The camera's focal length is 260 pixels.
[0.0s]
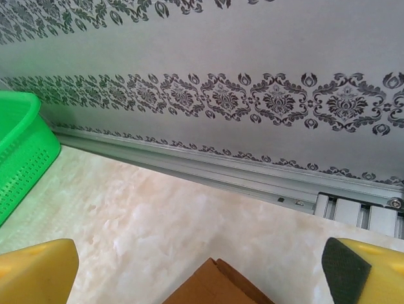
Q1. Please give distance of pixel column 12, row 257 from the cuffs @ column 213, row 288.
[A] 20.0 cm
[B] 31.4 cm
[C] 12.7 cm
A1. A

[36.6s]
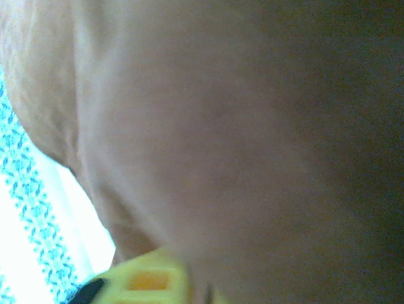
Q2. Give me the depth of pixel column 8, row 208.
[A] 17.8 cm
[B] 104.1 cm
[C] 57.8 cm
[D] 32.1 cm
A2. C

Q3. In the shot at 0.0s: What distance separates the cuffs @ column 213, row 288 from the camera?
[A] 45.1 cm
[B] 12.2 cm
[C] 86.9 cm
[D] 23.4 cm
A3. D

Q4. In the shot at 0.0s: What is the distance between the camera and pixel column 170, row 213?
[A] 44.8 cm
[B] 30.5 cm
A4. B

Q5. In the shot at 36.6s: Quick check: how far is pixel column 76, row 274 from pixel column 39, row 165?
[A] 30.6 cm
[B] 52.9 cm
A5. A

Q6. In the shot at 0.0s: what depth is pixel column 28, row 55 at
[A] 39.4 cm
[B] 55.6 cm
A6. A

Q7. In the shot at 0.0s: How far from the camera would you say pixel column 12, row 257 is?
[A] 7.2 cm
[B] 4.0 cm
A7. A

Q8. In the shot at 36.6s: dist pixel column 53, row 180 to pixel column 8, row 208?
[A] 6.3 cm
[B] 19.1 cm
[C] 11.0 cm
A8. C

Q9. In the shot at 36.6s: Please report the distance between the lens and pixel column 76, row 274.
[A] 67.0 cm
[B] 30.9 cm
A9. A

